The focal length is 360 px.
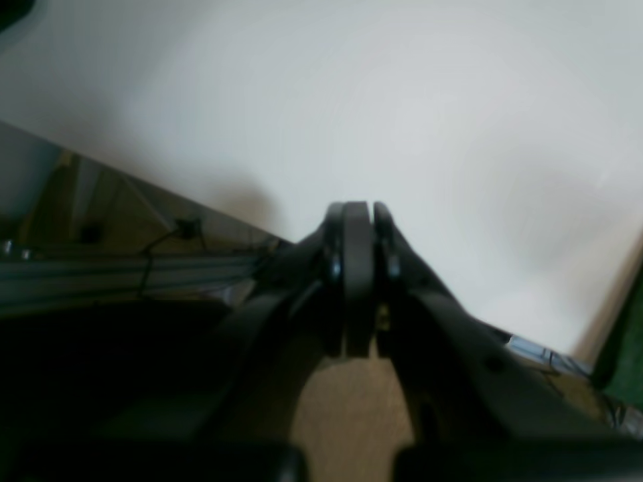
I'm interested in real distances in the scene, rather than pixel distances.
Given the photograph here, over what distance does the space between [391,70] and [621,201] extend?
5.11 inches

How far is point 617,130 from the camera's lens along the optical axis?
0.494 feet

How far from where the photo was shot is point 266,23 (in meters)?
0.231

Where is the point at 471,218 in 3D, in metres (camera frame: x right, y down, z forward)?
(0.075, -0.011, 0.175)

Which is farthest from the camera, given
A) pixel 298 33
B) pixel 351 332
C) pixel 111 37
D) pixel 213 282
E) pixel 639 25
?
pixel 213 282

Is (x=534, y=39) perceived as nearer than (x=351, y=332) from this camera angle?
No

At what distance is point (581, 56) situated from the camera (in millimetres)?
158

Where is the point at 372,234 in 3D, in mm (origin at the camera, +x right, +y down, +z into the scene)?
(15, -2, 104)

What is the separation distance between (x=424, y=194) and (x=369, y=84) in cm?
7.0

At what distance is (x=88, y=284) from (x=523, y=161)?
19.84 inches

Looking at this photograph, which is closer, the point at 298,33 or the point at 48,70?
the point at 298,33

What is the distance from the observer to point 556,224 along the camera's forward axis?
6.25 inches

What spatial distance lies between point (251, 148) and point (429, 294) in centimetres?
17.8

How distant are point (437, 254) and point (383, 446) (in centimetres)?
92.1

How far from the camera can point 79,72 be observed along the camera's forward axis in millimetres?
297

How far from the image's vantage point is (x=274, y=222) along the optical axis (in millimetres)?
220

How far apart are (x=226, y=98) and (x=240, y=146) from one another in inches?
1.35

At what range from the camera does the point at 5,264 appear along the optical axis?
0.403 meters

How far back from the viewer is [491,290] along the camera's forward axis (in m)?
0.169

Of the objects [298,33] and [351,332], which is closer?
[351,332]

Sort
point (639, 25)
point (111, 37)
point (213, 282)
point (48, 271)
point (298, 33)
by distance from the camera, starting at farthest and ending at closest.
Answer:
point (213, 282) → point (48, 271) → point (111, 37) → point (298, 33) → point (639, 25)

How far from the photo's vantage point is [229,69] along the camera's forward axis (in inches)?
9.46

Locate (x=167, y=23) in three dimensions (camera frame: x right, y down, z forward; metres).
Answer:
(-0.106, -0.151, 0.263)
